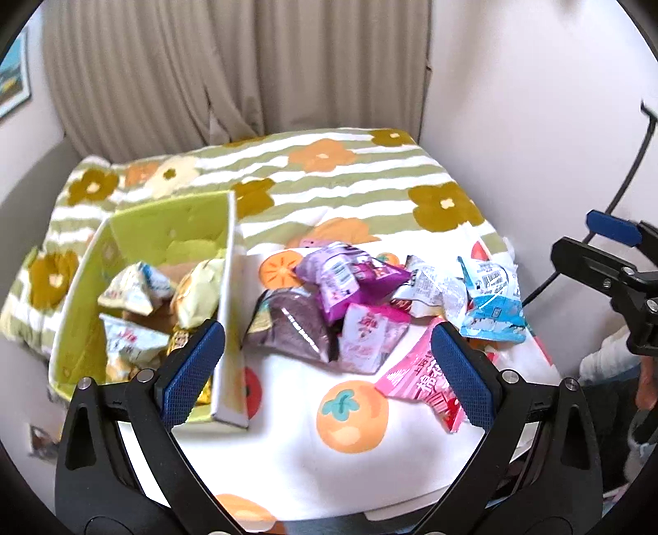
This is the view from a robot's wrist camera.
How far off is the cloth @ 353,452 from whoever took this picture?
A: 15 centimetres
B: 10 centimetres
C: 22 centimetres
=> C: 22 centimetres
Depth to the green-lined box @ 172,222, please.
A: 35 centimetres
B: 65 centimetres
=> A: 35 centimetres
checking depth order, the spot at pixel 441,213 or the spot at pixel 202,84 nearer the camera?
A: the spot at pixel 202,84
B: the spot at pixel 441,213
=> B: the spot at pixel 441,213
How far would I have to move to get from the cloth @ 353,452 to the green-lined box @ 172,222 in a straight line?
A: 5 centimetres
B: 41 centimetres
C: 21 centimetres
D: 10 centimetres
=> B: 41 centimetres
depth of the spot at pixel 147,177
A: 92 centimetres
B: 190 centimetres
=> A: 92 centimetres
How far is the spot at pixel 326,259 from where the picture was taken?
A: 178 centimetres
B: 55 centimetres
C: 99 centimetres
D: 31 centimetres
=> D: 31 centimetres
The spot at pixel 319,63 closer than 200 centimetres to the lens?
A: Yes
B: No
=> A: Yes
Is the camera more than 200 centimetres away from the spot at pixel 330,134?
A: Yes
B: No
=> B: No
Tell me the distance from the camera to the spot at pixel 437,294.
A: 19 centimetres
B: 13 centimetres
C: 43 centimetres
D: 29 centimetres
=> D: 29 centimetres
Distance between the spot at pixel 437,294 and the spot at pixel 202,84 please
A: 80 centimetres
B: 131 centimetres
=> B: 131 centimetres
